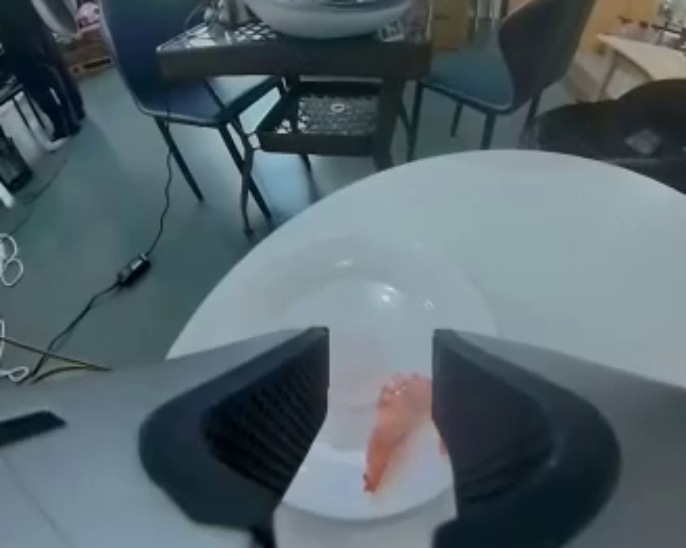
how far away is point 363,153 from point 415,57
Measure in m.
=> 0.367 m
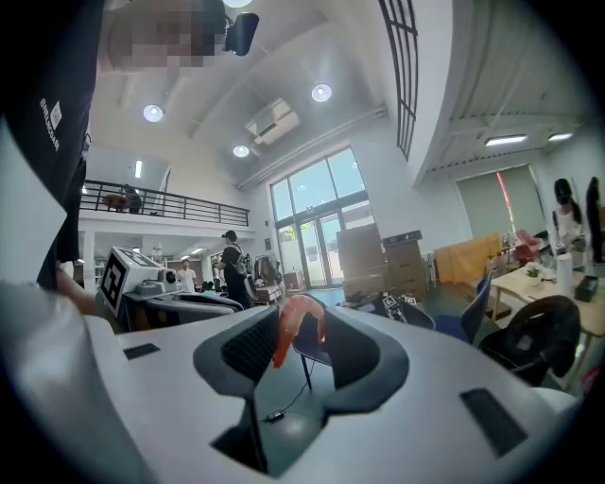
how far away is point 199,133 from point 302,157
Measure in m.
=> 3.813 m
